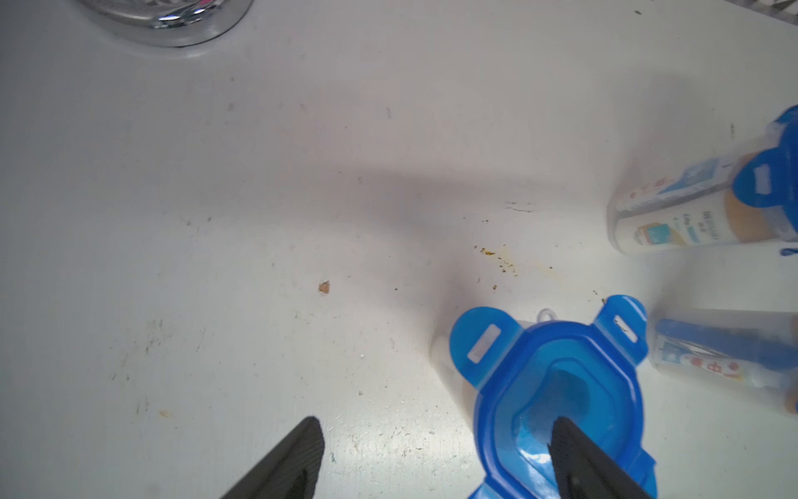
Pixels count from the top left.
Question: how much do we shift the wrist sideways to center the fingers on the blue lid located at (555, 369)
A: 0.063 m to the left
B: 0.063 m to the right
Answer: B

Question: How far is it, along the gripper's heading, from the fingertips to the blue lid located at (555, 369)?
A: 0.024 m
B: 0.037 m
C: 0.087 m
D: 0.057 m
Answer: B

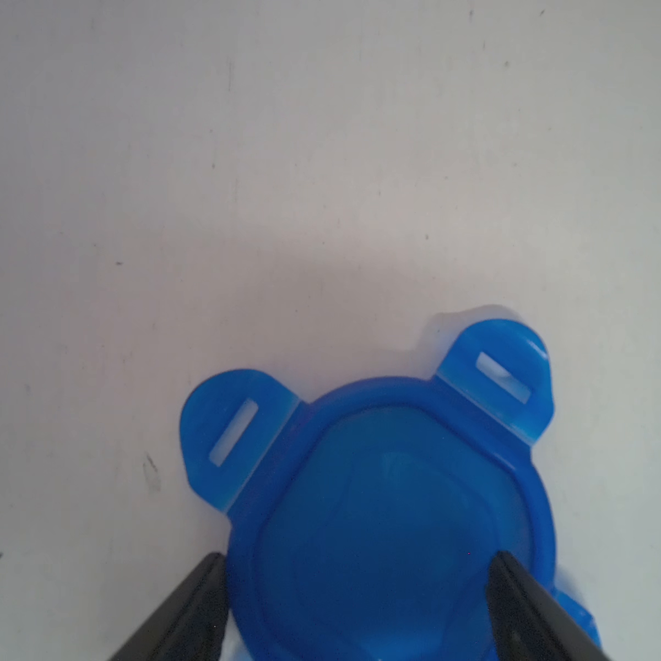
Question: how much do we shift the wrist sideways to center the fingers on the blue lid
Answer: 0.009 m to the right.

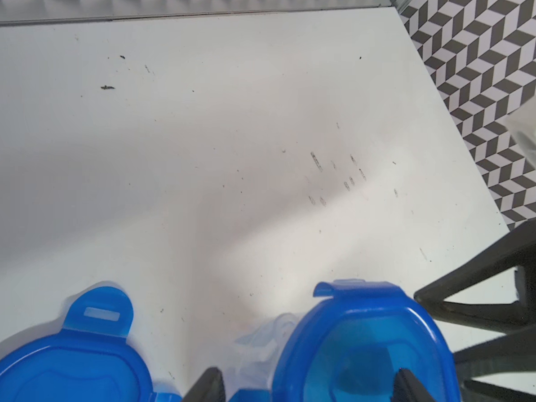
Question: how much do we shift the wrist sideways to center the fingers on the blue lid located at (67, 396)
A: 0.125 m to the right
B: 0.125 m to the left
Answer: B

